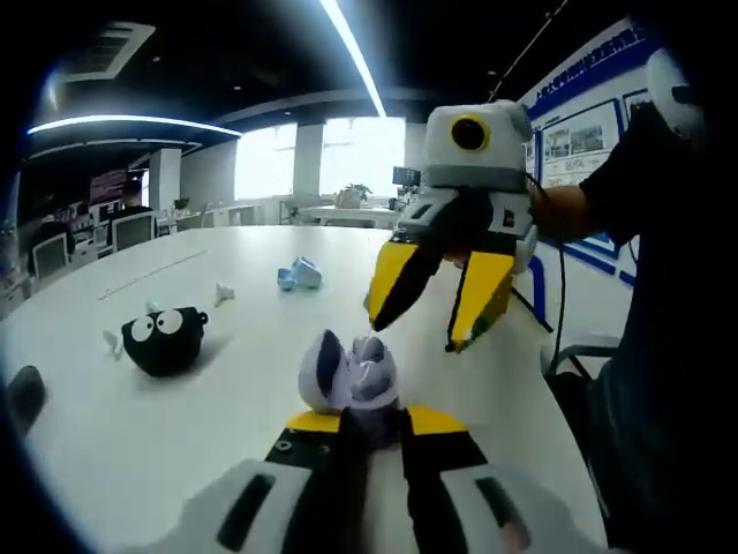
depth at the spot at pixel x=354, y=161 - 4.20 m
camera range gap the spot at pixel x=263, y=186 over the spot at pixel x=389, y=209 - 2.11 m
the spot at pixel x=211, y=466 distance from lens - 0.07 m
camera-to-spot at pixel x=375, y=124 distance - 3.93 m
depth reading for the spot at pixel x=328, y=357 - 0.10 m
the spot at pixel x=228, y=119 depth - 3.30 m
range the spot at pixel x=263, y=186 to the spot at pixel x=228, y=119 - 1.78 m
